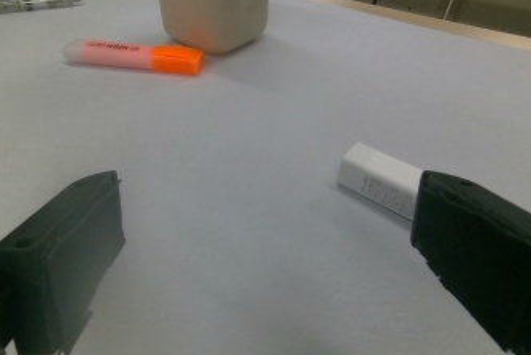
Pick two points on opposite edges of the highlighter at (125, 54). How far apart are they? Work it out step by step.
True size ≈ 12.1 cm
Edge pixels: (64, 49), (203, 62)
Size in pixels = √((203 - 64)² + (62 - 49)²) = 140 px
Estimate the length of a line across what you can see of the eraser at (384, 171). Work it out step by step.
True size ≈ 2.5 cm
Edge pixels: (372, 200), (391, 156)
Size in pixels = √((391 - 372)² + (200 - 156)²) = 48 px
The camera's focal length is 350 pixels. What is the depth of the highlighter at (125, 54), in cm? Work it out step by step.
Distance = focal length · true size / size in pixels = 350 · 12.1 / 140 = 30.2 cm
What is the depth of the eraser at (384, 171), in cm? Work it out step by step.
Distance = focal length · true size / size in pixels = 350 · 2.5 / 48 = 18.2 cm
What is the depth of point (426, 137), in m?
0.23
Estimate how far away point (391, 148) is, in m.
0.22
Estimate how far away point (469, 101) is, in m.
0.26
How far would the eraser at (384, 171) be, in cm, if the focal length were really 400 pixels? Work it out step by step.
Distance = focal length · true size / size in pixels = 400 · 2.5 / 48 = 20.8 cm
